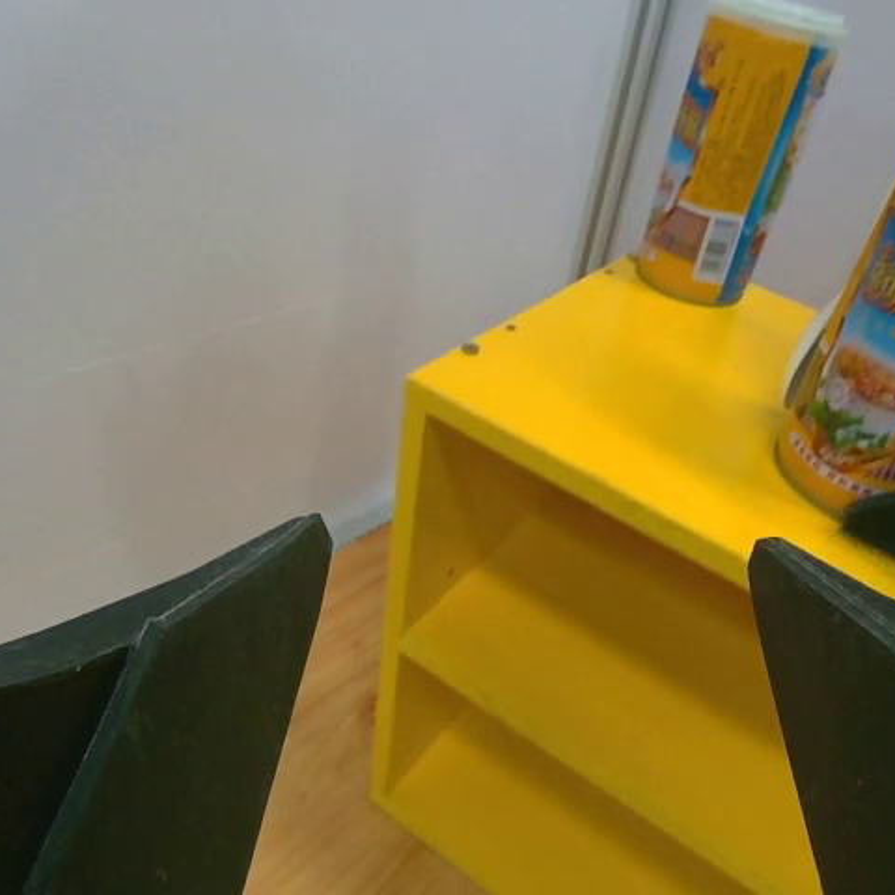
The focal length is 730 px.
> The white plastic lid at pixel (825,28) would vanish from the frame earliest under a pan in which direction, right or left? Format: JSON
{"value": "left"}
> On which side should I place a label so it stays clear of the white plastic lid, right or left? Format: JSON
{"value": "left"}
